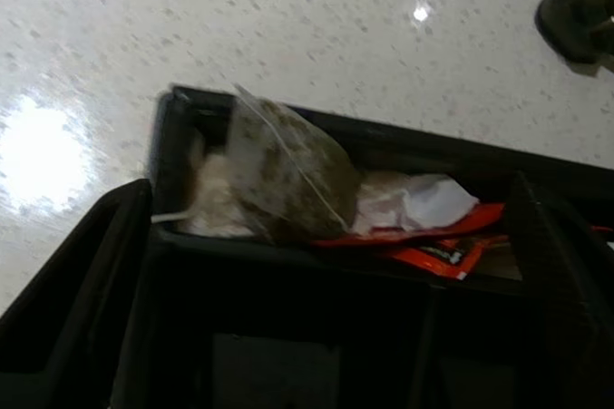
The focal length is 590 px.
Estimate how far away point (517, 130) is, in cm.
28.2
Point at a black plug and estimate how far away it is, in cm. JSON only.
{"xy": [585, 11], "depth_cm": 27.3}
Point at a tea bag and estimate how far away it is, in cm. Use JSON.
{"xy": [295, 176], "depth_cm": 14.1}
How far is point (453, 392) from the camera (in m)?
0.24
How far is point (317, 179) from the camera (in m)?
0.14
